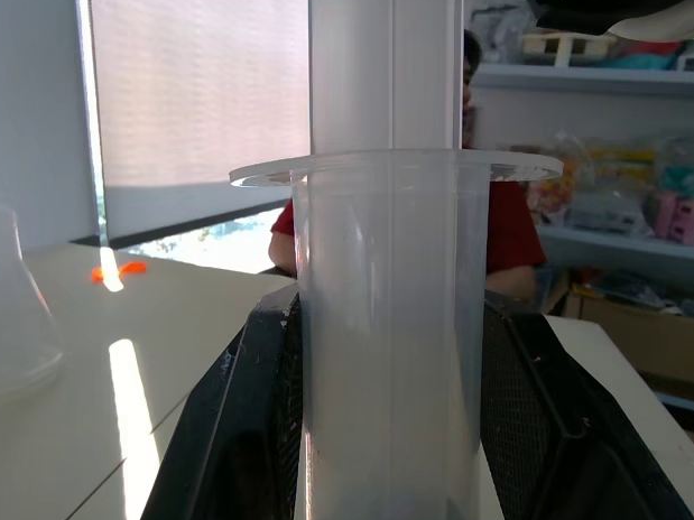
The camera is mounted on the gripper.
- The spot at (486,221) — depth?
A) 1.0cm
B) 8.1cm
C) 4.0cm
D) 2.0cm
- B
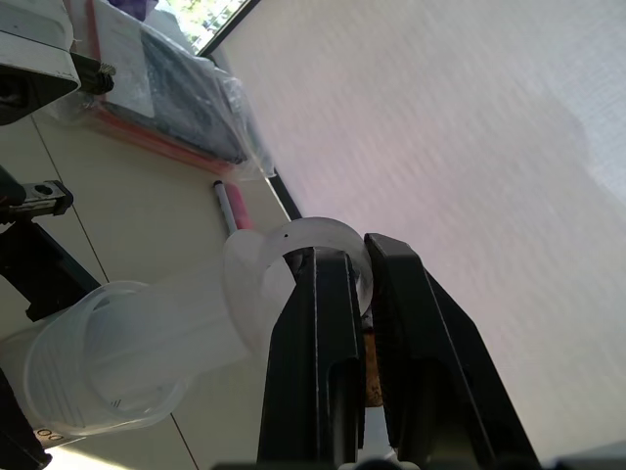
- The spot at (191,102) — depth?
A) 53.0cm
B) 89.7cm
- A
